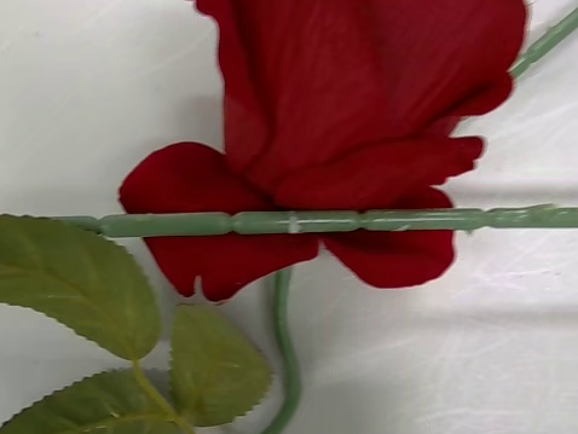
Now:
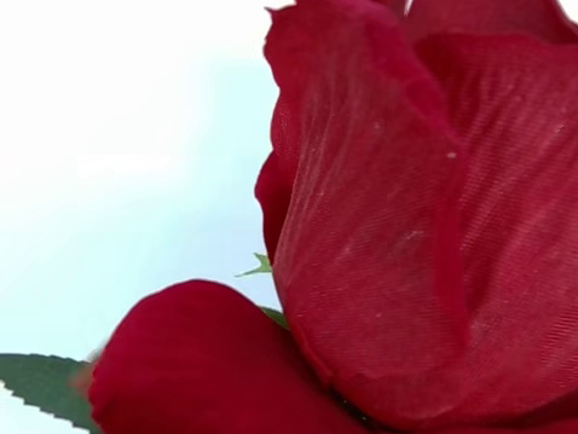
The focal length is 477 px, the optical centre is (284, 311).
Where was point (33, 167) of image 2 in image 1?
out of view
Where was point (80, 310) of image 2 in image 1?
out of view
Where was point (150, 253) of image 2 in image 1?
out of view
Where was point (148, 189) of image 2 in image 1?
out of view
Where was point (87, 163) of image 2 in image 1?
out of view
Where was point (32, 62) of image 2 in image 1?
out of view
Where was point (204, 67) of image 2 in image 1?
out of view
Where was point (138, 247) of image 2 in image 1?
out of view
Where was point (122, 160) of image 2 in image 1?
out of view
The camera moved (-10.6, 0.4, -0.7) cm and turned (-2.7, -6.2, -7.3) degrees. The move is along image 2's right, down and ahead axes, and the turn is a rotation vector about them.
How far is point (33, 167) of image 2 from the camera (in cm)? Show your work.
Same point in image 1: out of view, so can't triangulate
Estimated depth ≈ 18.0 cm
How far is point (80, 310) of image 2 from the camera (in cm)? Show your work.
Same point in image 1: out of view, so can't triangulate
Estimated depth ≈ 17.8 cm
